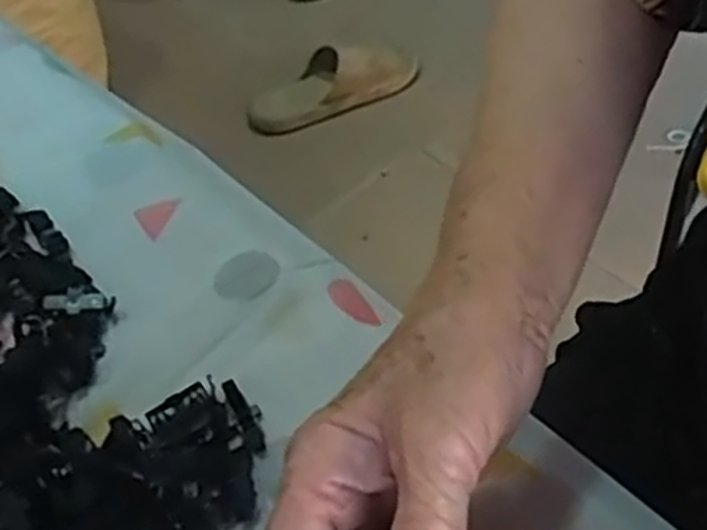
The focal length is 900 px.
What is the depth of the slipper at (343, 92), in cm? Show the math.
Edge pixels: (247, 121), (414, 58)
True size across the view ≈ 28.6 cm
Apparent size = √((414 - 247)² + (121 - 58)²) = 178 px
Depth = focal length · true size / apparent size = 900 · 28.6 / 178 = 144.6 cm
